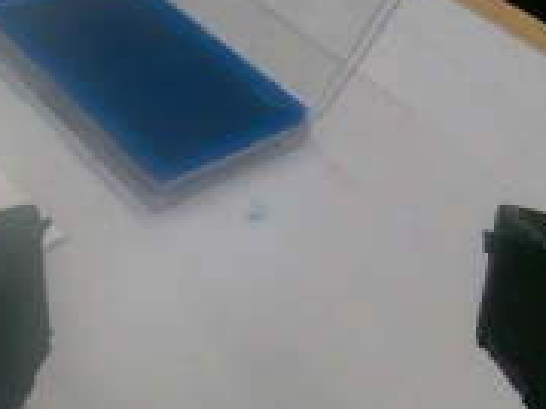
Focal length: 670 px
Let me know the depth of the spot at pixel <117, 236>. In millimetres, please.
230 mm.
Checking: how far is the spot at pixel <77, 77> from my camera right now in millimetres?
265 mm.
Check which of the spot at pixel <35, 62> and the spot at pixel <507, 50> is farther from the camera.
The spot at pixel <507, 50>.
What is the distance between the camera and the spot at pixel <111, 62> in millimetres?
278 mm.
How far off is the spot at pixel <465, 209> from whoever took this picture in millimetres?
298 mm.
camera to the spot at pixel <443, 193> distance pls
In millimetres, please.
301 mm.
